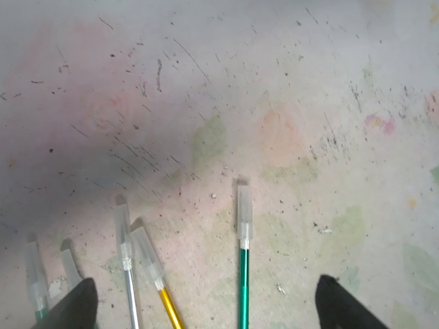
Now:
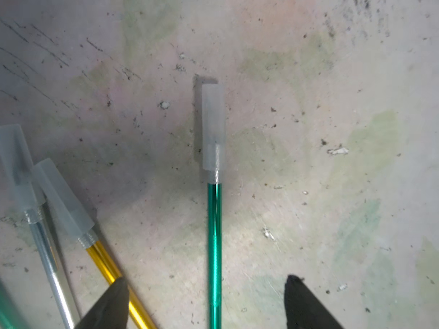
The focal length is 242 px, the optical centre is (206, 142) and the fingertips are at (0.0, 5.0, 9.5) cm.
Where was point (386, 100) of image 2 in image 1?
[353, 199]
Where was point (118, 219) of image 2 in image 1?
[179, 271]
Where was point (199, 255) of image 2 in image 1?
[232, 302]
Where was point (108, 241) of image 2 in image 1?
[170, 287]
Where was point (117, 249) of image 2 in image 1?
[175, 294]
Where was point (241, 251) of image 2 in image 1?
[262, 302]
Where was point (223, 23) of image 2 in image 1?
[250, 149]
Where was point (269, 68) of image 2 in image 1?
[277, 176]
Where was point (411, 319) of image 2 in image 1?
out of view
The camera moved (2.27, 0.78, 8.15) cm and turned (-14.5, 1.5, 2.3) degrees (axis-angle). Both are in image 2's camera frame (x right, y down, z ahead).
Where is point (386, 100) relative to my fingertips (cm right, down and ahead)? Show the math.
In image 1: (353, 199)
Lens distortion: small
With the camera's turn undone = (353, 199) rotated by (14.5, -1.5, -2.3) degrees = (342, 131)
Disparity in x = 342 - 386 = -44 px
Pixels from centre = 342 - 206 = 136 px
Depth = (focal length × move right - pixels from centre × move ahead) / disparity = (242 × 2.27 - 136 × 8.15) / (-44) = (549.34 - 1108.4) / (-44) = -559.06 / (-44) = 12.7 cm
Right of the camera = (x - centre x) × depth / focal length = (386 - 206) × 12.7 / 242 = 9.4 cm
Down from the camera = (y - centre y) × depth / focal length = (100 - 142) × 12.7 / 242 = -2.2 cm
From the fingertips = (right, down, depth) - fingertips = (9.4, -2.2, 12.7) - (0.0, 5.0, 9.5) = (9.4, -7.2, 3.2) cm
Between the fingers? no
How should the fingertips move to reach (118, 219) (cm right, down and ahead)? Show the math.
In image 1: (179, 271)
Lens distortion: small
With the camera's turn undone = (179, 271) rotated by (14.5, -1.5, -2.3) degrees = (179, 202)
Disparity in x = 179 - 118 = 61 px
Pixels from centre = 179 - 206 = -27 px
Depth = (focal length × move right - pixels from centre × move ahead) / disparity = (242 × 2.27 - (-27) × 8.15) / 61 = (549.34 - (-220.05)) / 61 = 769.39 / 61 = 12.6 cm
Right of the camera ≈ -4.5 cm
Down from the camera ≈ 3.7 cm
From the fingertips = (right, down, depth) - fingertips = (-4.5, 3.7, 12.6) - (0.0, 5.0, 9.5) = (-4.5, -1.3, 3.1) cm
Between the fingers? no
